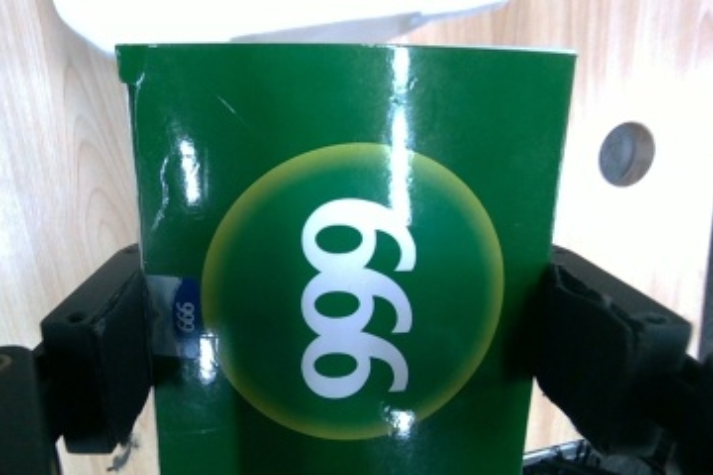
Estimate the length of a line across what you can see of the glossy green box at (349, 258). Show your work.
True span ≈ 7.3 cm
Edge pixels: (143, 258), (547, 258)
Span in pixels = 547 − 143 = 404 px
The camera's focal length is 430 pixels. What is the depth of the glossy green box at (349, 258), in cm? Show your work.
Depth = focal length × true span ÷ span in pixels = 430 × 7.3 ÷ 404 = 7.8 cm
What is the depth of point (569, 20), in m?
0.297
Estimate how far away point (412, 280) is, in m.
0.077
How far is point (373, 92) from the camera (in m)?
0.069
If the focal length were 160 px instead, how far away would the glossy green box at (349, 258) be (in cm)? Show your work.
Depth = focal length × true span ÷ span in pixels = 160 × 7.3 ÷ 404 = 2.9 cm
